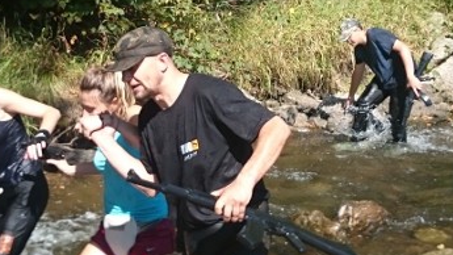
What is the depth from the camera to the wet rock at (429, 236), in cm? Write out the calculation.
Edges: (414, 232), (449, 238)
True size across the view ≈ 31.1 cm
Apparent size = √((449 − 414)² + (238 − 232)²) = 36 px
Focal length ≈ 810 px
Depth = focal length × true size ÷ apparent size = 810 × 31.1 ÷ 36 = 699.8 cm
